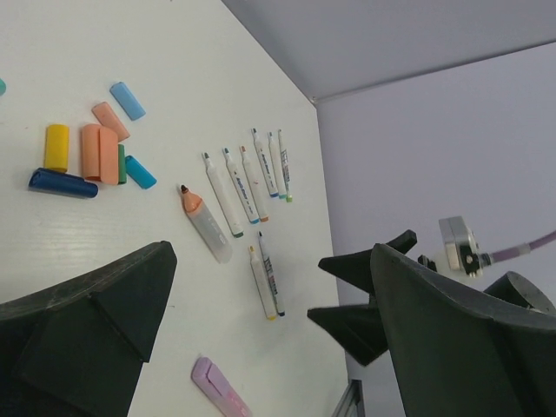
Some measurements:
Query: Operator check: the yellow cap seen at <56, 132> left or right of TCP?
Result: left
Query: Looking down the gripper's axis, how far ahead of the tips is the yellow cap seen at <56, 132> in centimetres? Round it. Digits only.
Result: 9
